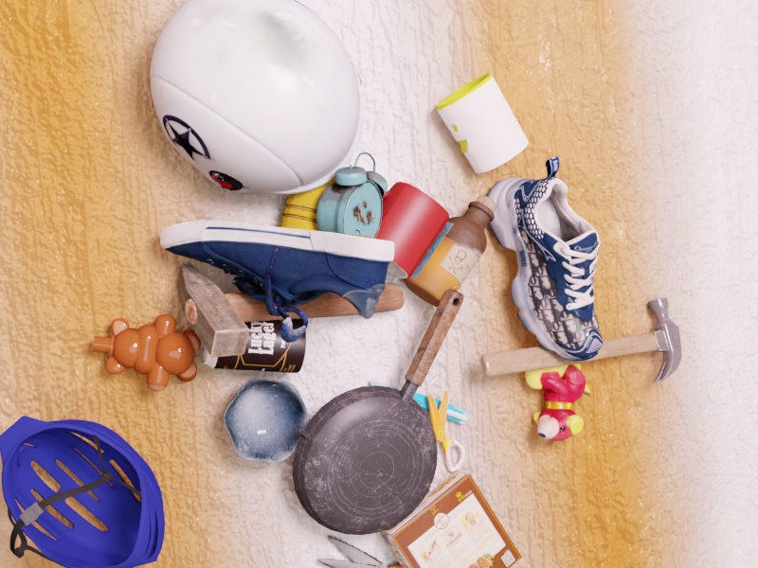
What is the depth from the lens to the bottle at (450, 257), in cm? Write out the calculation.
Edge pixels: (492, 200), (420, 298)
Actual span parallel to the image plane ~ 16.2 cm
Span in pixels = sqrt((492 - 420)**2 + (298 - 200)**2) = 122 px
Focal length ~ 870 px
Depth = focal length * actual span / span in pixels = 870 * 16.2 / 122 = 115.5 cm
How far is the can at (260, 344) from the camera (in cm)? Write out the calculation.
Edge pixels: (202, 346), (305, 352)
Actual span parallel to the image plane ~ 12.9 cm
Span in pixels = sqrt((305 - 202)**2 + (352 - 346)**2) = 103 px
Depth = focal length * actual span / span in pixels = 870 * 12.9 / 103 = 109.0 cm
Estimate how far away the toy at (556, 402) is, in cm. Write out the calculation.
Edge pixels: (556, 367), (556, 441)
Actual span parallel to the image plane ~ 10.4 cm
Span in pixels = 441 - 367 = 74 px
Depth = focal length * actual span / span in pixels = 870 * 10.4 / 74 = 122.3 cm
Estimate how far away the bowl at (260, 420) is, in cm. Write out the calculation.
Edge pixels: (223, 417), (308, 417)
Actual span parallel to the image plane ~ 10.8 cm
Span in pixels = 308 - 223 = 85 px
Depth = focal length * actual span / span in pixels = 870 * 10.8 / 85 = 110.5 cm
